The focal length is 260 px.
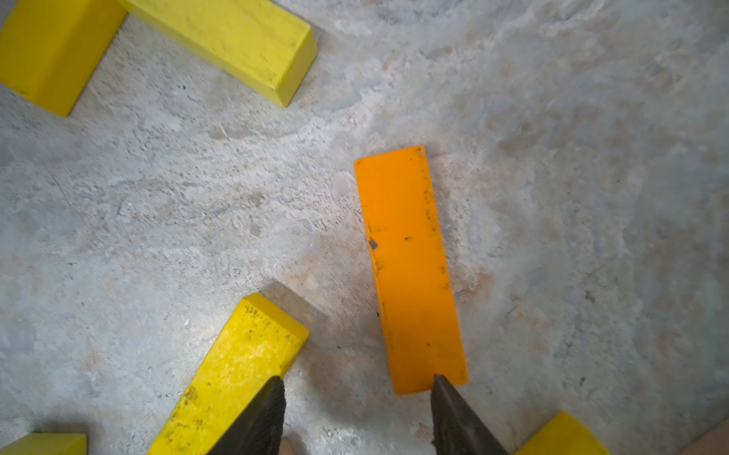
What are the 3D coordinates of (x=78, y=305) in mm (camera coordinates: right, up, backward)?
(-131, -28, -122)

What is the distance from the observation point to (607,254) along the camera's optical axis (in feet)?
0.37

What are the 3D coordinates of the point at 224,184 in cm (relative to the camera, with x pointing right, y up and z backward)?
(-6.1, 2.5, -12.1)

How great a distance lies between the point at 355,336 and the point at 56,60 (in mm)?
173

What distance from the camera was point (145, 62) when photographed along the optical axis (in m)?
0.12

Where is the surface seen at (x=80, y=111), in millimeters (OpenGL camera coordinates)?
(-134, 59, -126)

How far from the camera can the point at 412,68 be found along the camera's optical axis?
0.12 m

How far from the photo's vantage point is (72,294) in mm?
122

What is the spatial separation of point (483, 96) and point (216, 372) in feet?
0.53

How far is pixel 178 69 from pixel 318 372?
14.9 centimetres

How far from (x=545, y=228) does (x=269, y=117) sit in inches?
5.30

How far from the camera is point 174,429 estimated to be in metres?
0.10

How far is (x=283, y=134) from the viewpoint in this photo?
4.76 inches

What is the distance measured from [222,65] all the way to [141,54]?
0.154 feet

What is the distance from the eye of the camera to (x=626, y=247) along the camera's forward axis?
4.38 inches

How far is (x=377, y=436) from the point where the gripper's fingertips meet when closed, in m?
0.03

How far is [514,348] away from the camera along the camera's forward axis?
0.364ft

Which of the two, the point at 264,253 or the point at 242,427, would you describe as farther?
the point at 264,253

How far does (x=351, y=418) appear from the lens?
11.2cm

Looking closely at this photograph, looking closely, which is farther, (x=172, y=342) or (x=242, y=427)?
(x=172, y=342)

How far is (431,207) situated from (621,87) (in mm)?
105

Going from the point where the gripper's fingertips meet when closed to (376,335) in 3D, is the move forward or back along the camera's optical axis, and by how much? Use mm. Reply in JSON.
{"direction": "forward", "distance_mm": 19}

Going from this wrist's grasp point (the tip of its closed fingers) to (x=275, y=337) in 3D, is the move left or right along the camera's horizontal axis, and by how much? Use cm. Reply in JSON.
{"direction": "left", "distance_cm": 3.1}

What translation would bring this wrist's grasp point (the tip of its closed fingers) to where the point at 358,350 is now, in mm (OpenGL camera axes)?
(2, 5, -19)

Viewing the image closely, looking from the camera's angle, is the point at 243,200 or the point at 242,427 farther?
the point at 243,200
